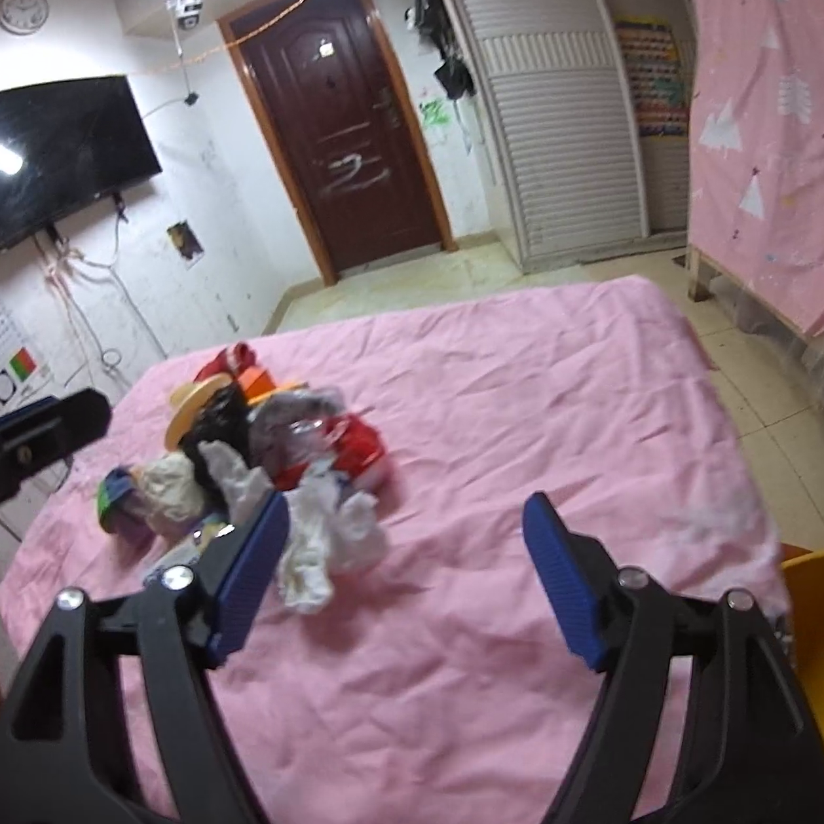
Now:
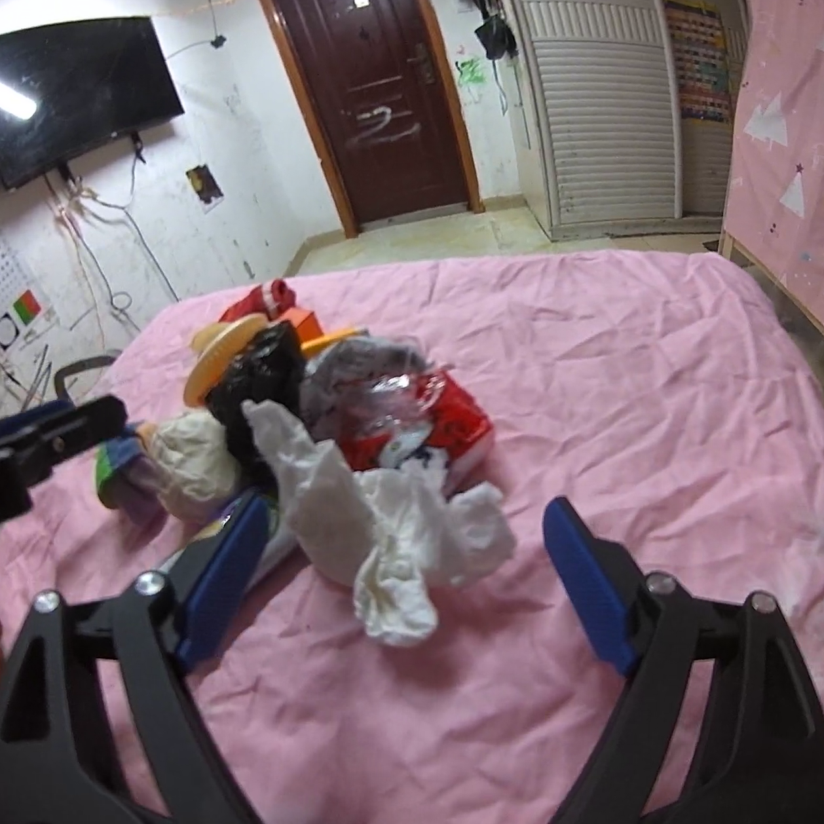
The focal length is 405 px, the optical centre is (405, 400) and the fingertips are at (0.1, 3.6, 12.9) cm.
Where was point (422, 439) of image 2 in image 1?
[329, 465]
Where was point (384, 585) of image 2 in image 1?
[298, 570]
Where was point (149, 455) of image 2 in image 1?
[139, 489]
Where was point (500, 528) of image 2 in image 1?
[371, 525]
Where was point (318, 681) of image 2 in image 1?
[257, 649]
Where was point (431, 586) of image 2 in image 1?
[331, 570]
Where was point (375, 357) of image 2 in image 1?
[297, 406]
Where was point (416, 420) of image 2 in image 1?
[325, 451]
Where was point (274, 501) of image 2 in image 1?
[226, 515]
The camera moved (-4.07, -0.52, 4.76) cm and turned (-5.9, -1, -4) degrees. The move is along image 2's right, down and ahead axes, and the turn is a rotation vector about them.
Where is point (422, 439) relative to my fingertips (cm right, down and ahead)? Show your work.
Match in image 1: (329, 465)
Lens distortion: small
Without the rotation = (329, 465) rotated by (5.9, 1, 4) degrees = (334, 418)
Disparity in x = 334 - 422 = -88 px
Pixels from centre = 334 - 405 = -71 px
Depth = (focal length * move right - pixels from centre * move ahead) / disparity = (405 * (-4.07) - (-71) * 4.76) / (-88) = (-1648.35 - (-337.96)) / (-88) = -1310.39 / (-88) = 14.9 cm
Right of the camera = (x - centre x) * depth / focal length = (422 - 405) * 14.9 / 405 = 0.6 cm
Down from the camera = (y - centre y) * depth / focal length = (439 - 400) * 14.9 / 405 = 1.4 cm
Offset = (right, down, depth) - fingertips = (0.6, 1.4, 14.9) - (0.1, 3.6, 12.9) = (0.5, -2.2, 2.0) cm
Between the fingers? no
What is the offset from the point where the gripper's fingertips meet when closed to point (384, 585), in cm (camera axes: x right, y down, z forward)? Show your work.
Match in image 1: (298, 570)
Lens distortion: too large to triangulate
Depth ≈ 11.6 cm
Right of the camera ≈ -0.6 cm
Down from the camera ≈ 5.7 cm
Offset = (right, down, depth) - fingertips = (-0.6, 5.7, 11.6) - (0.1, 3.6, 12.9) = (-0.7, 2.1, -1.3) cm
Between the fingers? maybe
